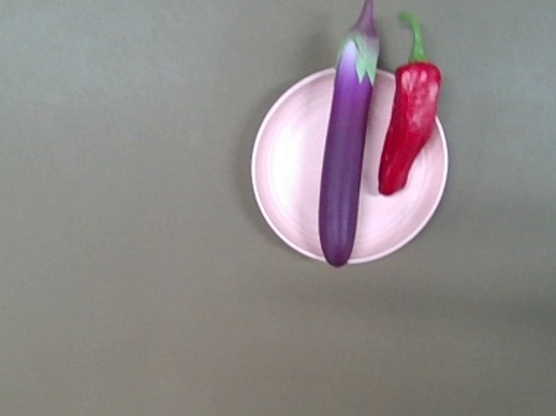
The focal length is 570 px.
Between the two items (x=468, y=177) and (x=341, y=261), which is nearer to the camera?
(x=341, y=261)

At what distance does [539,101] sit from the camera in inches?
24.23

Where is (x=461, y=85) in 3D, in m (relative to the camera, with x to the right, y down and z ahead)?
(0.186, -0.124, 0.609)

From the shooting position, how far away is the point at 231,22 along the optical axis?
0.588 m

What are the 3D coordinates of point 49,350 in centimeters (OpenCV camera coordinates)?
(-26.8, 16.7, 63.4)

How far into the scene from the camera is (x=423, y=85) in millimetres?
546

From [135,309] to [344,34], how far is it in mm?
370

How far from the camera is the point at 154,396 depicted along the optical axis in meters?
0.649

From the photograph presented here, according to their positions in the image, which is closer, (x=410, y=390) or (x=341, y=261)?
(x=341, y=261)

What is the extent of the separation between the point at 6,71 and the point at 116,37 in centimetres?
12.1

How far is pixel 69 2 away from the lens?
0.577m

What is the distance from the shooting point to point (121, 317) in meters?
0.632

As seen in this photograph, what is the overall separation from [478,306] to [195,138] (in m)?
0.366

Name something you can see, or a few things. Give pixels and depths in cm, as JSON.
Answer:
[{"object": "pink plate", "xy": [291, 166], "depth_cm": 60.2}]

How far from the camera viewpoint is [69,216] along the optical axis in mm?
611

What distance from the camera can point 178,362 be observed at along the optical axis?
2.112 feet

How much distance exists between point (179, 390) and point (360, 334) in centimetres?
22.1

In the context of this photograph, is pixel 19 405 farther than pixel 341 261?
Yes
